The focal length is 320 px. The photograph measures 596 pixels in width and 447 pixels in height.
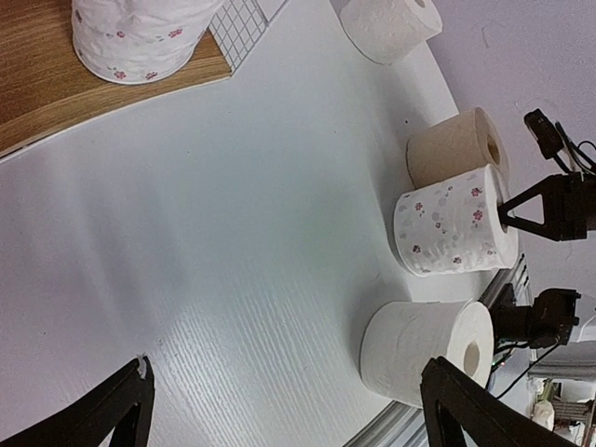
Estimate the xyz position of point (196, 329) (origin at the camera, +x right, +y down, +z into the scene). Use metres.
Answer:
(-0.069, 0.083, 0.220)

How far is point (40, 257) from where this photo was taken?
16.8 centimetres

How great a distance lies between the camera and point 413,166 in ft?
1.268

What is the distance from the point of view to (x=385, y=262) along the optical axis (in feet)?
1.112

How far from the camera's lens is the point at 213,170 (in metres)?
0.251

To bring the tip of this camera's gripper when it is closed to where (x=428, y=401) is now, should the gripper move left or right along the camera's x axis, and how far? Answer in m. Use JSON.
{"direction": "right", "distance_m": 0.047}

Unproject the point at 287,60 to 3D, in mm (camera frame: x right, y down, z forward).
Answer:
(-2, -171, 316)

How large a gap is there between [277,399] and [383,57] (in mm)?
437

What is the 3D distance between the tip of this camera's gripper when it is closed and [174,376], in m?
0.153

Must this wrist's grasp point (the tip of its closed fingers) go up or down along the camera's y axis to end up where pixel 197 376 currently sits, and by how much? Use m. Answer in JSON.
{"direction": "down", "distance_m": 0.067}

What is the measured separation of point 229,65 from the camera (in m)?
0.263

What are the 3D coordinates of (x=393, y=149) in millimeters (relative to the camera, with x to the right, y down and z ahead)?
(133, -88, 385)

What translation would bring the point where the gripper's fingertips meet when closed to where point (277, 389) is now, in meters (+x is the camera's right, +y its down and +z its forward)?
(-0.009, 0.094, 0.152)

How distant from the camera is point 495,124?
51.4cm

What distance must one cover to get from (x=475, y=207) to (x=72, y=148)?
34.9 cm

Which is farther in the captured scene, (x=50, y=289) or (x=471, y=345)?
(x=471, y=345)

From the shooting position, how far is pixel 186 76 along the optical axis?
0.239m

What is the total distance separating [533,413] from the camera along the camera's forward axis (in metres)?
0.567

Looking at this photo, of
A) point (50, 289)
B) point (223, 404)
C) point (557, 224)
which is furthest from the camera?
point (557, 224)

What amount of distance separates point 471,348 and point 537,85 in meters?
0.496

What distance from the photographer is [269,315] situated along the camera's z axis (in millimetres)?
254

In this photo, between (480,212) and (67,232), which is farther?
(480,212)

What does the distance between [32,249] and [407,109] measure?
470 millimetres

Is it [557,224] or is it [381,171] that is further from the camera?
[381,171]

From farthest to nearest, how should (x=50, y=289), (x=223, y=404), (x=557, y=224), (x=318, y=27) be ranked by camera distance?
(x=318, y=27)
(x=557, y=224)
(x=223, y=404)
(x=50, y=289)

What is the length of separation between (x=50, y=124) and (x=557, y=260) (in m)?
0.800

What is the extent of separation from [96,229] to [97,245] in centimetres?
1.1
